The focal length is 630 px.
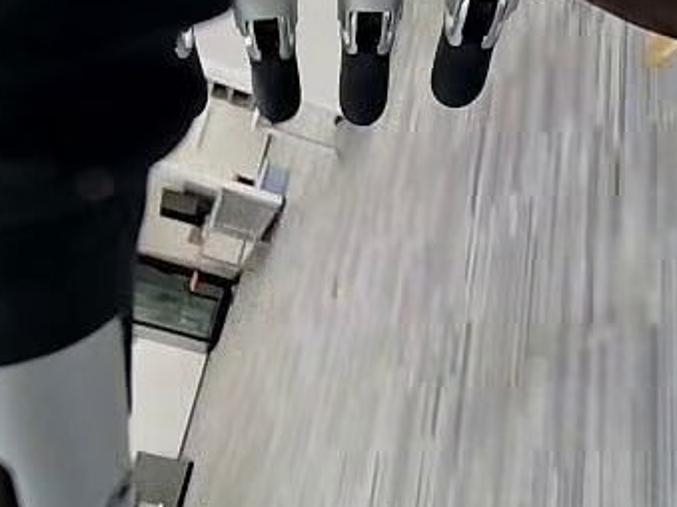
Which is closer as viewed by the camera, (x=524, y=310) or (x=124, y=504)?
(x=124, y=504)

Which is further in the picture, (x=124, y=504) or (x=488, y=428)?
(x=488, y=428)

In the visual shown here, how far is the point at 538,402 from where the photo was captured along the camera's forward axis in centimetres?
133.7

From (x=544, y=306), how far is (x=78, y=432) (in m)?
1.441

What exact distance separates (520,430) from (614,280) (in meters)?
0.375

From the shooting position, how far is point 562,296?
1374mm

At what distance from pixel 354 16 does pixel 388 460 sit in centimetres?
184.7

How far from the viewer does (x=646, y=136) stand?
1.286 m

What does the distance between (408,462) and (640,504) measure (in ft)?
2.624

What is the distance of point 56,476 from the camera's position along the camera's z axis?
0.228 ft

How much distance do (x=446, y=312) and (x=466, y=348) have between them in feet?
0.582

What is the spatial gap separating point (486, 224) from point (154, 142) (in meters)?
1.766

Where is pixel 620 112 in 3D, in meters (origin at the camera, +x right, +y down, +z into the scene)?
(0.600, -0.302, 1.390)

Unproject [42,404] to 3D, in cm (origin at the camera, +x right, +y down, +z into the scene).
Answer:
(-3.1, 1.6, 6.4)

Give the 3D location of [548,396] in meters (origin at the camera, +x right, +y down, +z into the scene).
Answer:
(0.427, 0.293, 1.317)

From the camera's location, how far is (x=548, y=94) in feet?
5.535

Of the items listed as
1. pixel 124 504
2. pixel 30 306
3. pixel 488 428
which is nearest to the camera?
pixel 30 306

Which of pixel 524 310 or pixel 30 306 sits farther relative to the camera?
pixel 524 310

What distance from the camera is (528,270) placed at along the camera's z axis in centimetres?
151.7

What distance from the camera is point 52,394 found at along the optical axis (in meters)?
0.065

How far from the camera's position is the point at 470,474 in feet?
4.818

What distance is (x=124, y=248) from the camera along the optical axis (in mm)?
65

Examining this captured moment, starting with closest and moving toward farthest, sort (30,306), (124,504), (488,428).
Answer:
(30,306) < (124,504) < (488,428)
